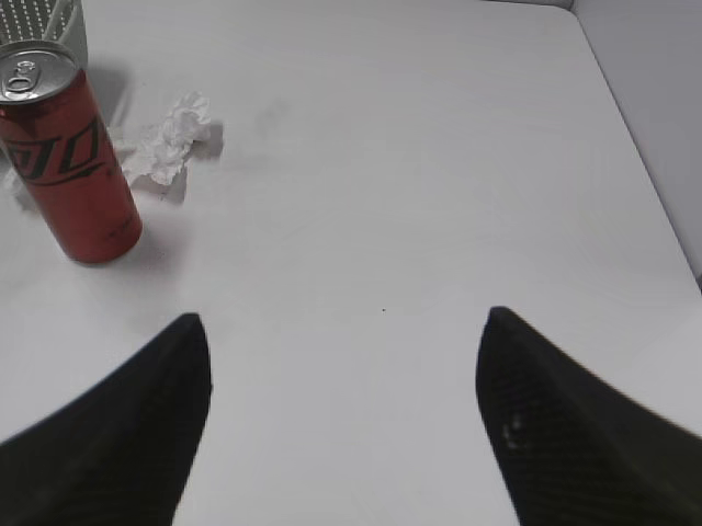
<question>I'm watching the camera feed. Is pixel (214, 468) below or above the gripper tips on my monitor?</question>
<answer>below</answer>
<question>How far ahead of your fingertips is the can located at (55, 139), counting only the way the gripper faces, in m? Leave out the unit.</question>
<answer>0.192</answer>
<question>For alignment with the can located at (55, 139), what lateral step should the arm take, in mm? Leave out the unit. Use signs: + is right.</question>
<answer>-153</answer>
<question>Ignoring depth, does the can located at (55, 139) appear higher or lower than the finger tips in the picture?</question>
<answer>higher</answer>
